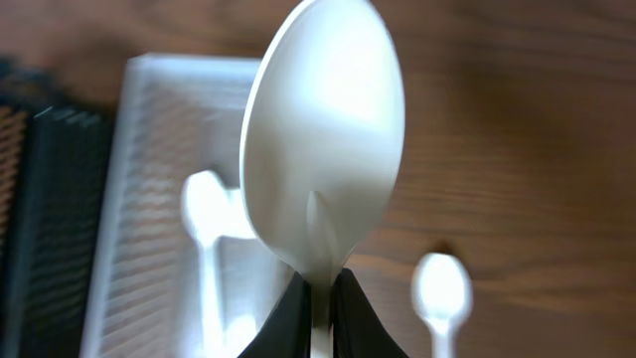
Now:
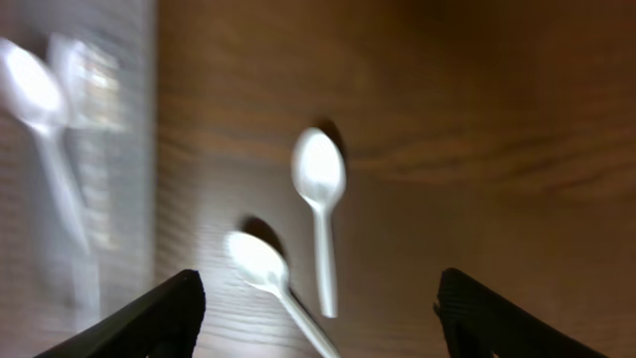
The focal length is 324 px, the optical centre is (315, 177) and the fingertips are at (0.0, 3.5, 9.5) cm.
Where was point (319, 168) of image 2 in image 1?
[441, 290]
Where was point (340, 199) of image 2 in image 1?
[465, 320]
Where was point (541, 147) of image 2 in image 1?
out of view
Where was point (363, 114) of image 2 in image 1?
[486, 237]
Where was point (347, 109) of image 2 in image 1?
[470, 232]
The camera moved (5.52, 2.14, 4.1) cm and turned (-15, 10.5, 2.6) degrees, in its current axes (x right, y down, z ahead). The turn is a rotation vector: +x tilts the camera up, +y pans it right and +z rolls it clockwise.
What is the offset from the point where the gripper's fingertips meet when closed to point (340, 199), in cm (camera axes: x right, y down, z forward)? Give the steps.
Match in image 1: (465, 320)
Lens distortion: small
With the camera's turn undone = (465, 320) rotated by (15, -10.5, -2.6) degrees = (394, 217)
Disparity in x = 394 - 340 = 54 px
Pixels from centre = 394 - 315 = 79 px
Depth = (focal length * move right - pixels from centre * move ahead) / disparity = (324 * 5.52 - 79 * 4.1) / 54 = (1788.48 - 323.9) / 54 = 1464.58 / 54 = 27.1 cm
Right of the camera = (x - centre x) * depth / focal length = (340 - 315) * 27.1 / 324 = 2.1 cm
Down from the camera = (y - centre y) * depth / focal length = (199 - 177) * 27.1 / 324 = 1.8 cm
From the fingertips = (right, down, depth) - fingertips = (2.1, 1.8, 27.1) - (0.0, 3.5, 9.5) = (2.1, -1.7, 17.6) cm
Would the fingertips close on that exact spot? no
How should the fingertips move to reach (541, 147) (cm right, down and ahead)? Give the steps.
Match in image 1: out of view, so can't triangulate
Depth by eye ≈ 26.4 cm
Right of the camera ≈ 18.7 cm
Down from the camera ≈ -2.5 cm
From the fingertips = (right, down, depth) - fingertips = (18.7, -2.5, 26.4) - (0.0, 3.5, 9.5) = (18.7, -6.0, 16.9) cm
Would the fingertips close on that exact spot? no
